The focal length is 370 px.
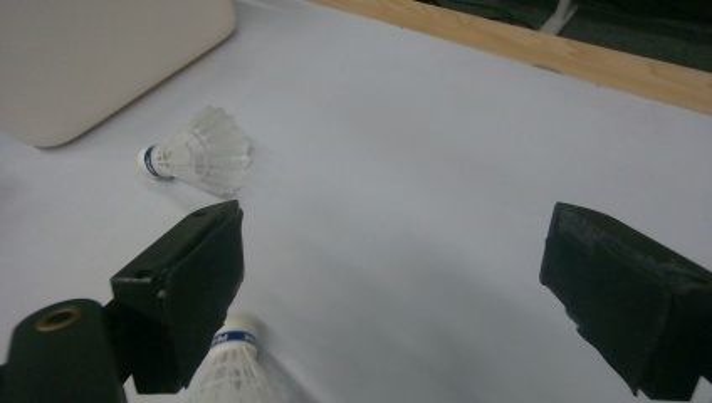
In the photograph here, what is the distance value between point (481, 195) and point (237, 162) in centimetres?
18.8

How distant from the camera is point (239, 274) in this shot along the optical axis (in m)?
0.09

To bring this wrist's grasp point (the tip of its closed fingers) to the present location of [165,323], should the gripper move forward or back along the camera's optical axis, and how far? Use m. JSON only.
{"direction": "back", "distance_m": 0.049}

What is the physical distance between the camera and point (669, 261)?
0.211 ft

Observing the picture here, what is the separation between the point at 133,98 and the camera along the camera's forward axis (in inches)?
13.52

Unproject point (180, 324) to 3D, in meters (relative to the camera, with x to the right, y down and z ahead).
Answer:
(-0.032, 0.023, 0.067)

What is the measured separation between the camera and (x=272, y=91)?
1.143 feet

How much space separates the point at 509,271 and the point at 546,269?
0.15m

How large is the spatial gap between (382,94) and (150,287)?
302mm

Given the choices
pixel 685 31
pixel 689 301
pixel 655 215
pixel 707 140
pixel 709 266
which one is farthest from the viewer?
pixel 685 31

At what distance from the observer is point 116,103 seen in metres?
0.33

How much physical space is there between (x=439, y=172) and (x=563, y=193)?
89 mm

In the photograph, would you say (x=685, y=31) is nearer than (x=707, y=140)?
No

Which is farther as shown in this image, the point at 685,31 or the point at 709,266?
the point at 685,31

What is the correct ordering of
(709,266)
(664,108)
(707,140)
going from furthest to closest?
(664,108) > (707,140) > (709,266)

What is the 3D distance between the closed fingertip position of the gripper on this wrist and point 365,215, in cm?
14.7

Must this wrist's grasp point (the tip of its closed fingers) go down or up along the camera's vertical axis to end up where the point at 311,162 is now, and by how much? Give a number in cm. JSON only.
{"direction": "up", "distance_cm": 3.8}

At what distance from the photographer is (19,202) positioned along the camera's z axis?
0.947ft

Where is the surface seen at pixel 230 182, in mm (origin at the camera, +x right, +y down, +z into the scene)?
(-96, -14, 282)

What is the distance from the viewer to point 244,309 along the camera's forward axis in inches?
8.89

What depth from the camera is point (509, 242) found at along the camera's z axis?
0.24 meters

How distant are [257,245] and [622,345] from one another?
21.7 cm

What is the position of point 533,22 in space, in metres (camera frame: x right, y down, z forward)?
(0.745, -0.747, 1.518)

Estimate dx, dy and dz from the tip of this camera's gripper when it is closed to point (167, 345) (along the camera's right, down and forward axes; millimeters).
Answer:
(-42, 19, -48)

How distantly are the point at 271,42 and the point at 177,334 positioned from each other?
1.288 ft

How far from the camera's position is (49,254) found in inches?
10.12

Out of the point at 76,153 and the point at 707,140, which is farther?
the point at 76,153
